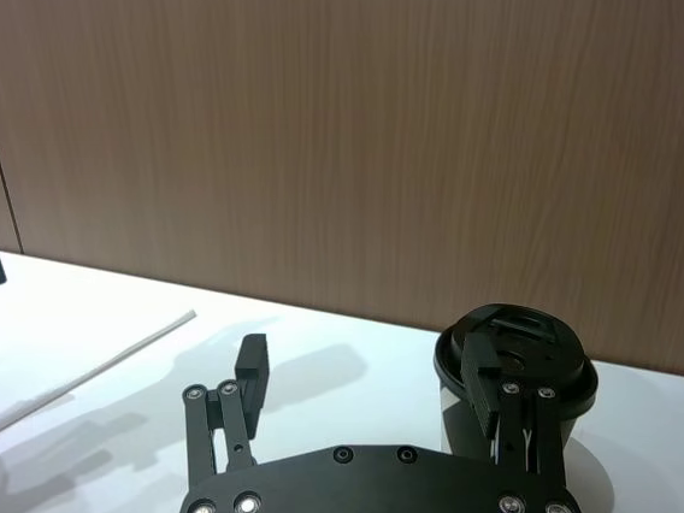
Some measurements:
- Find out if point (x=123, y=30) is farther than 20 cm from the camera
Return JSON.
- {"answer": true}
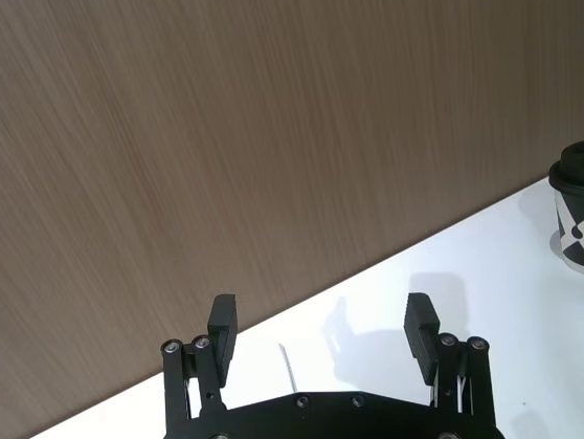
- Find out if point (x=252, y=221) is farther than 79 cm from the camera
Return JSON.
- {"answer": false}
